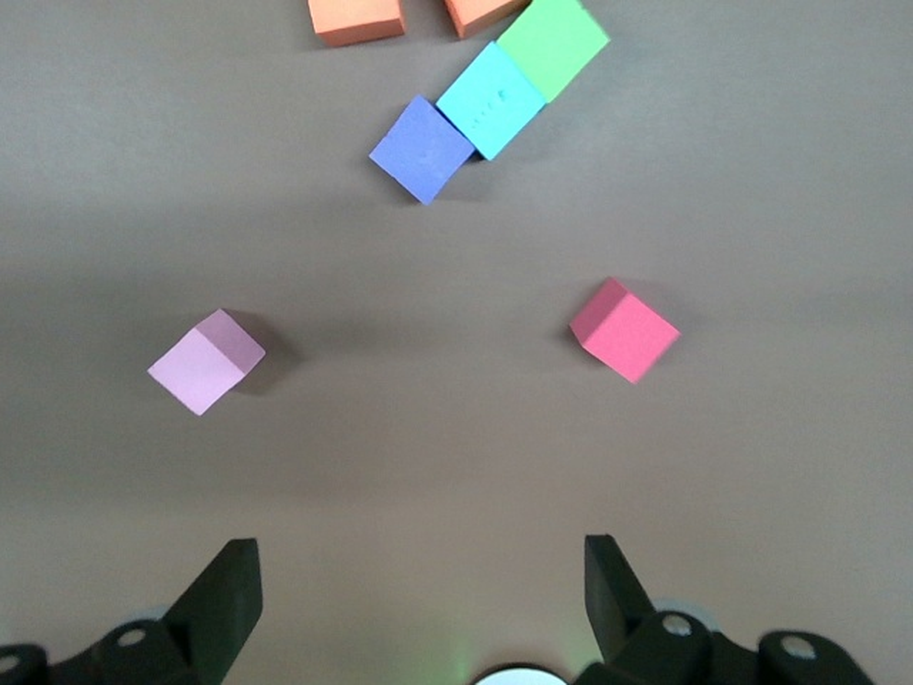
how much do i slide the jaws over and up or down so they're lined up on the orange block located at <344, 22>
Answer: 6.9 centimeters left, then 26.1 centimeters up.
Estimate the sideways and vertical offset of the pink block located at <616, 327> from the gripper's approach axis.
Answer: 14.6 centimeters right, then 3.9 centimeters up.
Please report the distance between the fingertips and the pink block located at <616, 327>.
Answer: 34.3 centimeters.
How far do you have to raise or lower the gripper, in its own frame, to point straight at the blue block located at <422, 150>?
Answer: 17.6 centimeters up.
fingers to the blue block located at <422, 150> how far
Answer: 32.8 centimeters.
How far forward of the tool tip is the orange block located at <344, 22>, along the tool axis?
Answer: 25.8 centimeters.
